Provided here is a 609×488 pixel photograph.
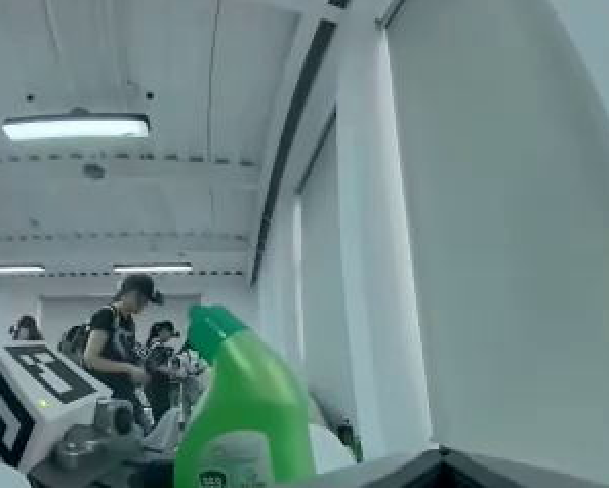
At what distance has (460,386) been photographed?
66.3 cm

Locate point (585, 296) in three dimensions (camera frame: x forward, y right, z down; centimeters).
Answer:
(36.2, 45.3, 7.2)

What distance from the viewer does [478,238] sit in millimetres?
658

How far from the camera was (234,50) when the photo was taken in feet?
6.475

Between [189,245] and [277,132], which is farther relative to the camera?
[189,245]

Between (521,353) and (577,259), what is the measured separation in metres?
0.231

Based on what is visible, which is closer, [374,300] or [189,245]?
[374,300]

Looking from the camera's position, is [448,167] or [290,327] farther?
[290,327]

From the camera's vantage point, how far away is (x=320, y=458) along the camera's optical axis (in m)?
0.970

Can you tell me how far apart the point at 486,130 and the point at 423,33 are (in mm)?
647

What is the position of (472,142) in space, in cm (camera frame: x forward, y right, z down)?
(71.5, 40.6, -28.1)

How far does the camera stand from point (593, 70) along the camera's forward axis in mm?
256

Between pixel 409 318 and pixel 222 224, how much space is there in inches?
140.46

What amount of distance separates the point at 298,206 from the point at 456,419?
2377 mm

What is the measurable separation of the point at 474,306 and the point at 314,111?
178.5 cm

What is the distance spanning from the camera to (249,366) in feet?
0.533

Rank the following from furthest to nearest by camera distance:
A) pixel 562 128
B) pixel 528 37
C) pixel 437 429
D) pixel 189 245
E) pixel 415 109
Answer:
pixel 189 245 > pixel 415 109 > pixel 437 429 > pixel 528 37 > pixel 562 128

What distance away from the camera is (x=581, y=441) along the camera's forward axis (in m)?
0.309

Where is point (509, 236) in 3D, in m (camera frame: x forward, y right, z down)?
(0.561, 0.423, -0.030)

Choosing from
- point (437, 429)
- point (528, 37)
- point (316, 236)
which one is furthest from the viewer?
point (316, 236)

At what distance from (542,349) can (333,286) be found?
134.5cm

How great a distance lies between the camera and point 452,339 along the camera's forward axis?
2.363 feet

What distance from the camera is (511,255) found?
547mm
